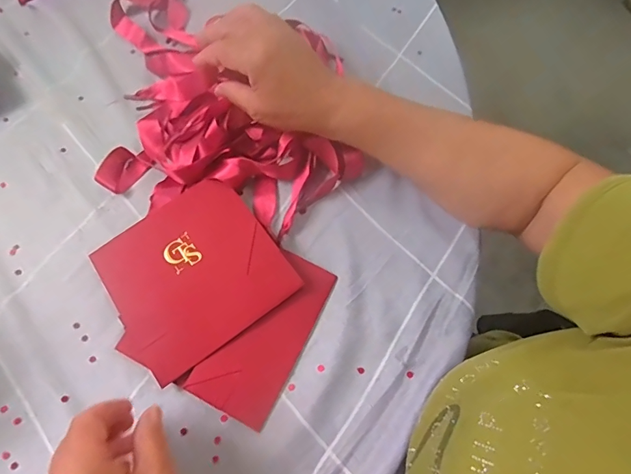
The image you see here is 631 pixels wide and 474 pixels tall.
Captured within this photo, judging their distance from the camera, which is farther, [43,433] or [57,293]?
[57,293]

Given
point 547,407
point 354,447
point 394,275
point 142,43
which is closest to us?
point 547,407

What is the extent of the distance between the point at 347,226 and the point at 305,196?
0.050 m

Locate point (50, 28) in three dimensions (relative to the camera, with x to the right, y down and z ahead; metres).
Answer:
(-0.318, -0.250, 0.499)

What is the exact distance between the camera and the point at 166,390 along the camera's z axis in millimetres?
336

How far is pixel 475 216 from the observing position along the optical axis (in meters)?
0.360

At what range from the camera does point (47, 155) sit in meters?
0.429

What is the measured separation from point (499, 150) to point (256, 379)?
26.7 centimetres

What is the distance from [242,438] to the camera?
1.068 feet

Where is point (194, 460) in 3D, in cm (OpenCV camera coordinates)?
(-9.3, 17.1, 31.9)

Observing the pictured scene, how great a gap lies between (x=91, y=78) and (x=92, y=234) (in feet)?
0.625

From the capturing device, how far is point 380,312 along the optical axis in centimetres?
35.5

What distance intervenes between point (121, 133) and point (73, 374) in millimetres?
242

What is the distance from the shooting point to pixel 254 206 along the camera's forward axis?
39.3 cm

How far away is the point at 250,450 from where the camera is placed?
32.3 centimetres

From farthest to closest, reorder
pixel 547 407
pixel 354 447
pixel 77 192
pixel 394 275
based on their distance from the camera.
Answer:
1. pixel 77 192
2. pixel 394 275
3. pixel 354 447
4. pixel 547 407

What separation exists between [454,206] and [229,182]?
0.205 m

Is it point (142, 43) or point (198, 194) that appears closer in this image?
point (198, 194)

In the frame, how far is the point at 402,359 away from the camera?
0.338 m

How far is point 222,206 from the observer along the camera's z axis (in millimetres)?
373

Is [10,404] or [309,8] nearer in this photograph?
[10,404]

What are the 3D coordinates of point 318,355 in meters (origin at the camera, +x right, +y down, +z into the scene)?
(0.002, 0.097, 0.341)

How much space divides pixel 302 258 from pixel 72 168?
0.258m
